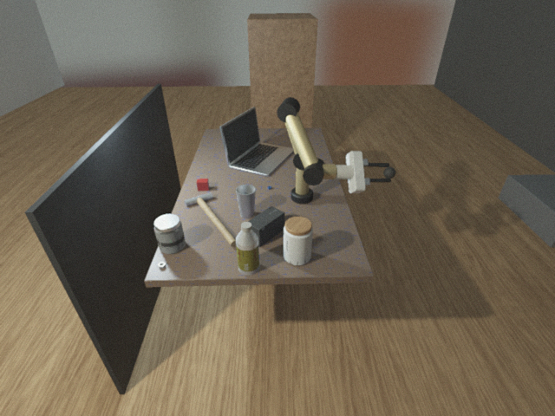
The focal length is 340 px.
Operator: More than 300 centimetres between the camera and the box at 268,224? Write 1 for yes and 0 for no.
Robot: 0
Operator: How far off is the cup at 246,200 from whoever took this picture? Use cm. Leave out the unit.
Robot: 119.7
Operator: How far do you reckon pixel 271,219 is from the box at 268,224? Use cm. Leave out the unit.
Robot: 2.5
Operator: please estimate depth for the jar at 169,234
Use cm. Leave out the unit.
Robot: 104.3
